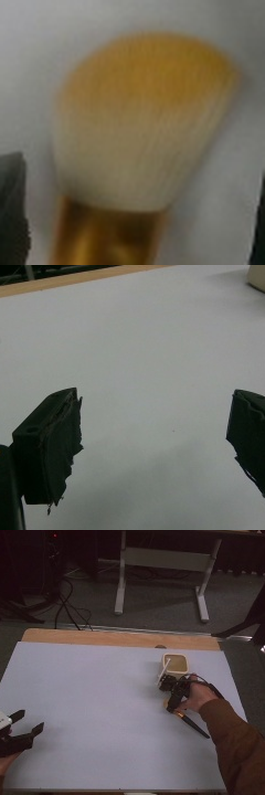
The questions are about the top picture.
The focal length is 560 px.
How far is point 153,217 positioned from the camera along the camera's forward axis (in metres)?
0.108

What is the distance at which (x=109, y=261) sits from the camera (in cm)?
10.6

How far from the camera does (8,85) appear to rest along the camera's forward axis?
0.113 metres

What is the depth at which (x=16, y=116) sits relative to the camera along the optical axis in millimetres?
114

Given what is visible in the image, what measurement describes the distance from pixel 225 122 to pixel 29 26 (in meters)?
0.045

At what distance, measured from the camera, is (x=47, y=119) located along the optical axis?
11.5 cm

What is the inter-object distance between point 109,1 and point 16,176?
0.128ft

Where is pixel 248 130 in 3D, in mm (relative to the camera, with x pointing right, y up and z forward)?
(24, 0, 122)

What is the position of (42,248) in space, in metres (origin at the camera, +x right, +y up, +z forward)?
(-0.020, -0.026, 0.121)

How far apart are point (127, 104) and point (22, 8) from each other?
28mm

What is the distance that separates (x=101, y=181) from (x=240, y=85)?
0.121 ft

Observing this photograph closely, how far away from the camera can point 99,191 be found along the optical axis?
0.342 feet

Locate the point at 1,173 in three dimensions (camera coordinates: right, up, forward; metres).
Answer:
(-0.023, -0.007, 0.097)

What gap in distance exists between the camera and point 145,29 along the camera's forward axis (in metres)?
0.114

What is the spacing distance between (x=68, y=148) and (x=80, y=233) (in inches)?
0.65

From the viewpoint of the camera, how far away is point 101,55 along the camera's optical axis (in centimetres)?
11.2

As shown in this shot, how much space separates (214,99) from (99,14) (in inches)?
1.12

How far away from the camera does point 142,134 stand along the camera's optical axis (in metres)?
0.105
